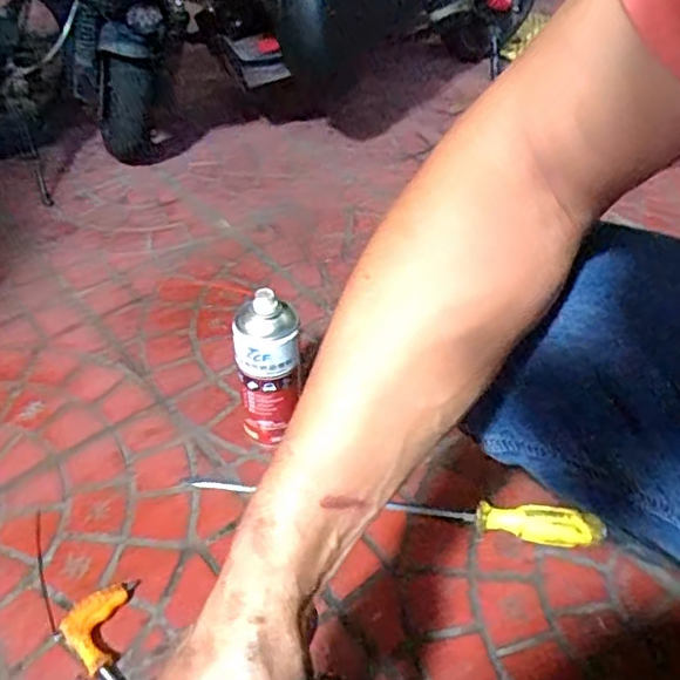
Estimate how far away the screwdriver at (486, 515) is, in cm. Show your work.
Edges: (189, 485), (607, 531)
True size across the line of sight ≈ 41.2 cm
Size in the image = √((607 − 189)² + (531 − 485)²) = 421 px
Focal length ≈ 680 px
Distance from the camera = focal length × true size / size in the image = 680 × 41.2 / 421 = 66.5 cm
